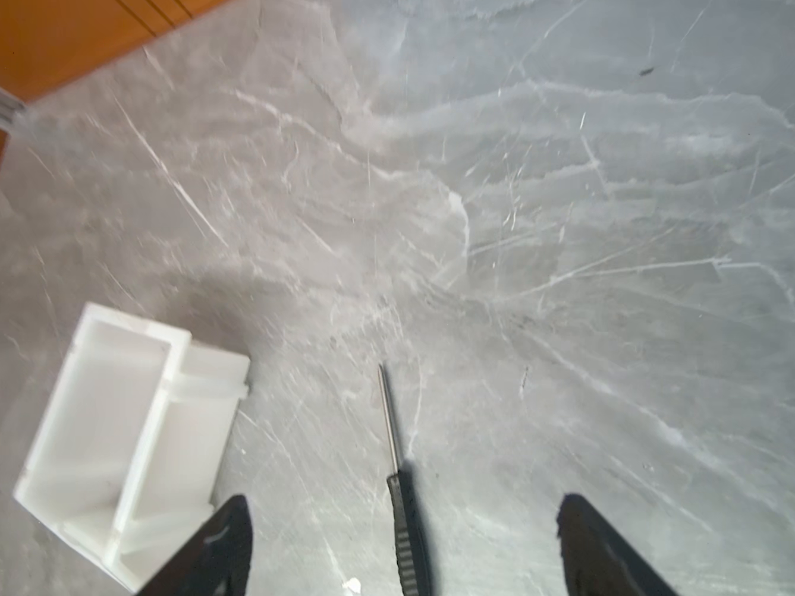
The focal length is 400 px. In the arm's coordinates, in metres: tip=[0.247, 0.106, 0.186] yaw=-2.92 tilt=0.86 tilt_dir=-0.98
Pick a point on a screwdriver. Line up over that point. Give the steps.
Screwdriver: pixel (412, 557)
Going straight down, the gripper lands at: (517, 471)
Gap right in the image ≈ -0.064 m
Gap up in the image ≈ -0.046 m
Image right, in the arm's axes = (cos(yaw), sin(yaw)) = (cos(-2.92), sin(-2.92)) = (-0.976, -0.220)
Image up, in the arm's axes = (-sin(yaw), cos(yaw)) = (0.220, -0.976)
Move = gap right × image right + gap up × image up = -0.064 × (-0.976, -0.220) + (-0.046) × (0.220, -0.976) = (0.052, 0.059) m
Goal = tip + move = (0.247, 0.106) + (0.052, 0.059) = (0.299, 0.165) m
Distance to move = √(0.052² + 0.059²) = 0.079 m
Lined up to begin with (within 0.02 m)? 0.079 ≥ 0.02, so no
